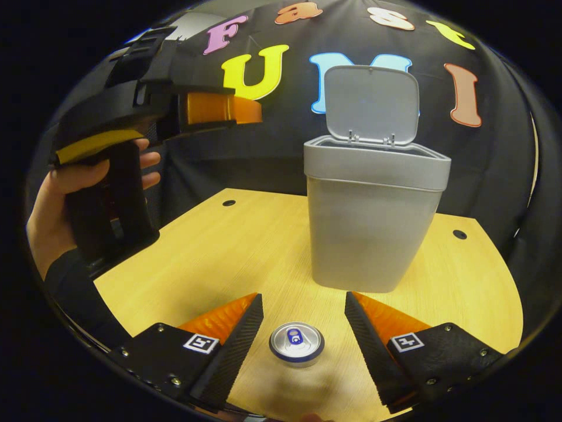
**Question:** What's the 3D distance the wooden desktop located at 220,252 to the grey garbage bin located at 372,228? Give it in m. Just the number.
**Answer:** 0.389

**Question:** What's the 3D distance the spot at 357,130 to the spot at 442,312? Give it in m. Just the number.
**Answer:** 0.472

**Question:** What's the 3D distance the spot at 245,216 to the spot at 325,334? Give it in m. Just the number.
**Answer:** 0.483

**Question:** What's the 3D distance the spot at 172,209 to the spot at 203,275? Give it in m. Just the number.
**Answer:** 0.702

